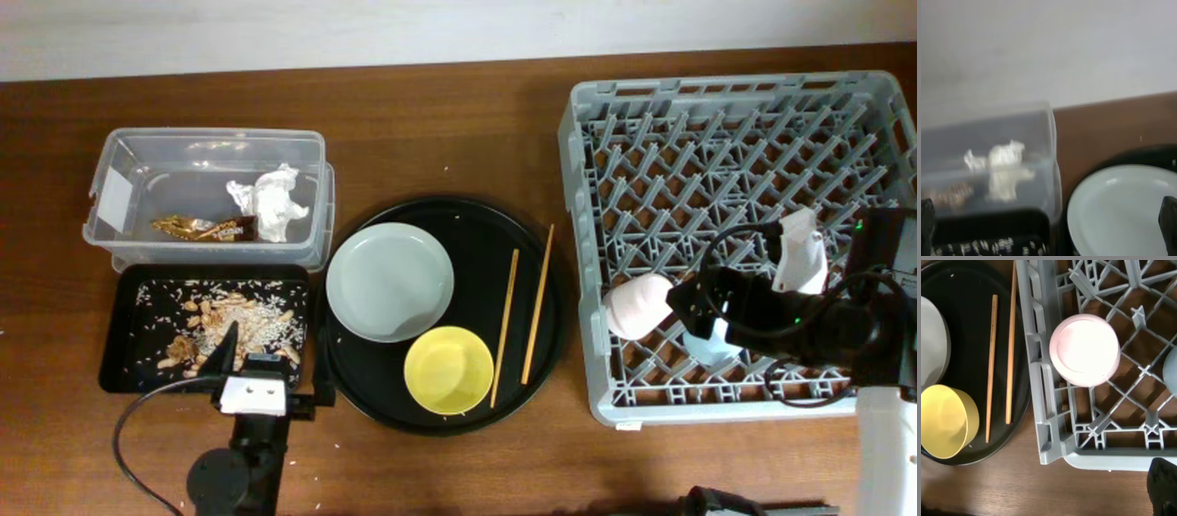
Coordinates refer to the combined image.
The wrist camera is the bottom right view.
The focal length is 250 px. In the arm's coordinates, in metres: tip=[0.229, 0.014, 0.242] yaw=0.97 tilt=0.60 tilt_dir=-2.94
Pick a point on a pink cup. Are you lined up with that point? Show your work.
Pink cup: pixel (1084, 350)
Going straight down, the gripper lands at: (1115, 402)
Error right in the image: about -0.010 m
Error up in the image: about 0.056 m
Image right, in the arm's axes = (cos(yaw), sin(yaw)) = (cos(0.97), sin(0.97)) = (0.565, 0.825)
Image up, in the arm's axes = (-sin(yaw), cos(yaw)) = (-0.825, 0.565)
Move = error right * image right + error up * image up = -0.010 * (0.565, 0.825) + 0.056 * (-0.825, 0.565) = (-0.052, 0.023) m
New position = tip + move = (0.229, 0.014) + (-0.052, 0.023) = (0.177, 0.037) m
Distance to move = sqrt((-0.052)^2 + 0.023^2) = 0.057 m
Lined up (within 0.02 m)? 0.057 >= 0.02, so no
